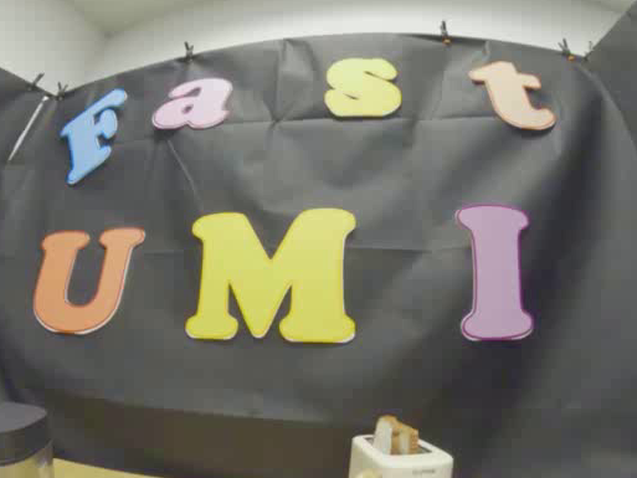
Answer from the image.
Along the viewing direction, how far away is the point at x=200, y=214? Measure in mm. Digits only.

906

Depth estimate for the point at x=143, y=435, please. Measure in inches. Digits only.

27.4

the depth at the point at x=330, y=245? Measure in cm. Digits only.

82.6

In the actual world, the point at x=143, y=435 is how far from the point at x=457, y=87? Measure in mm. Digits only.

1188

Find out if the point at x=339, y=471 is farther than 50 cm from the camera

Yes.

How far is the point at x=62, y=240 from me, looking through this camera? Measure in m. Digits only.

0.930

